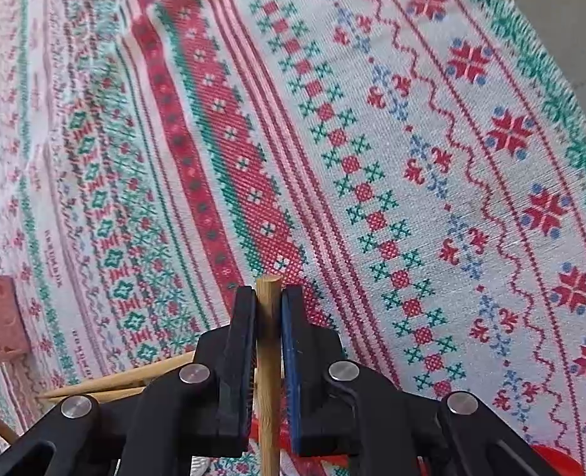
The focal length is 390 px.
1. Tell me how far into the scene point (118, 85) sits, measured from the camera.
18.9 cm
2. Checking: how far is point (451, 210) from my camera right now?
12.4 cm
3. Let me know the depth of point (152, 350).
18.7 cm
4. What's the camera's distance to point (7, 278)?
25.6 cm
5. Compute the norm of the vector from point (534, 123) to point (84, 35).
27.8 cm
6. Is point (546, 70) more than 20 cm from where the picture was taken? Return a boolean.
false
